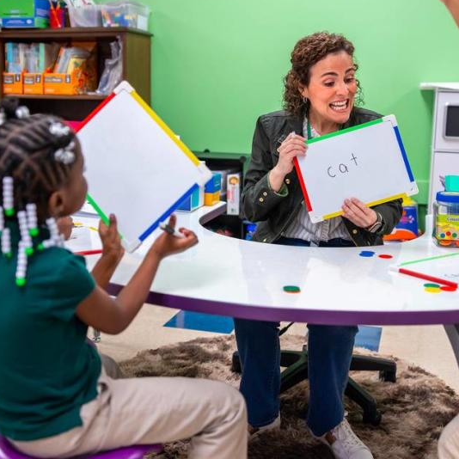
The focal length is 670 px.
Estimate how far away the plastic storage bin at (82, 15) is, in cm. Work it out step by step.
Endpoints: (68, 15), (101, 15)
Real span ≈ 18.6 cm
Apparent span = 101 - 68 = 33 px
Depth = focal length × real span / apparent span = 670 × 18.6 / 33 = 377.6 cm
